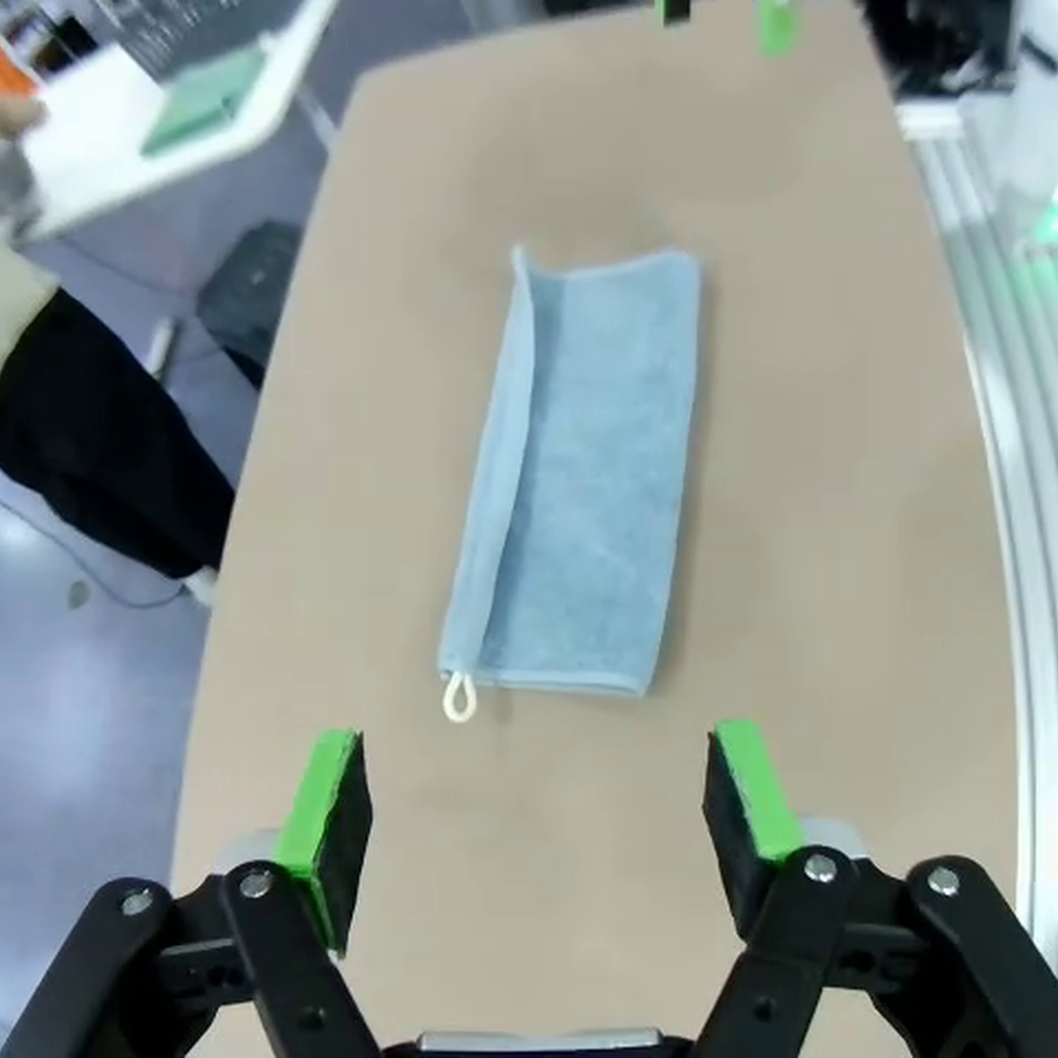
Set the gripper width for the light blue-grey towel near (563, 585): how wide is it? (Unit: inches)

approximately 6.0 inches

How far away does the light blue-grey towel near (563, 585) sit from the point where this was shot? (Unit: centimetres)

approximately 54.0 centimetres

